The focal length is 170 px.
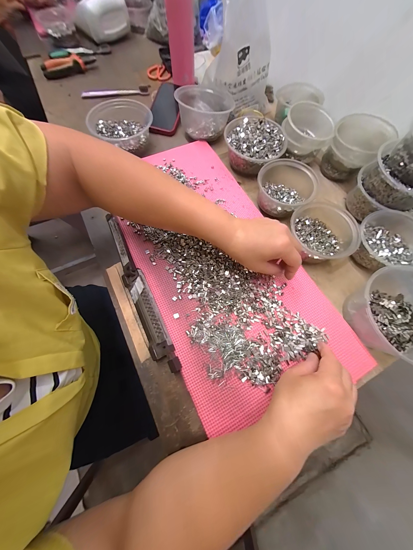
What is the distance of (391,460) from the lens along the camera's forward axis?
669 millimetres

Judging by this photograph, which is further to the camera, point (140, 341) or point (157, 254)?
point (157, 254)

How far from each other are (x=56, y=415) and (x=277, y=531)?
3.299 ft

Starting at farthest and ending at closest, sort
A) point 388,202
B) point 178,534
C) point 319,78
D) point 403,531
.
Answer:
point 403,531
point 319,78
point 388,202
point 178,534

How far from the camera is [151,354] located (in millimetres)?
261

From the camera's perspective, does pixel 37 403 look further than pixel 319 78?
No

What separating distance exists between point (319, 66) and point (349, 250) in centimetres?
50.8

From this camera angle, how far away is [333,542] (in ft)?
1.830

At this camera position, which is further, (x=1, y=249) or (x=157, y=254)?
(x=157, y=254)

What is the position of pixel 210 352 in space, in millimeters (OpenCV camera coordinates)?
(7, 120, 269)

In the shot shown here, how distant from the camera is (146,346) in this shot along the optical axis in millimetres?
280

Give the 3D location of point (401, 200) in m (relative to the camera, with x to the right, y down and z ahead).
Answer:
(0.338, -0.128, 0.301)

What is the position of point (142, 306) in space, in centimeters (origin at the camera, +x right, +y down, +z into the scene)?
(-10.5, 5.2, 28.4)

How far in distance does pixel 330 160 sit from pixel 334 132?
0.049 metres

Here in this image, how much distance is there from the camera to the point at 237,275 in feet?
1.024

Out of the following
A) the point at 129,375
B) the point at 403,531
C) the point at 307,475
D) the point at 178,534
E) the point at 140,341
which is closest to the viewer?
the point at 178,534

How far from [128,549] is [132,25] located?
1.232 metres

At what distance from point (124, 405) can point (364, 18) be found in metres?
0.958

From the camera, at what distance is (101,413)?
0.362 m

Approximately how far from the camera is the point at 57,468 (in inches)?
7.43

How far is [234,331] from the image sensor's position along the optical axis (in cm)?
27.7

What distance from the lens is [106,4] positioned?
0.550 metres

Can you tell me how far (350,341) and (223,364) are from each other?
0.211 metres
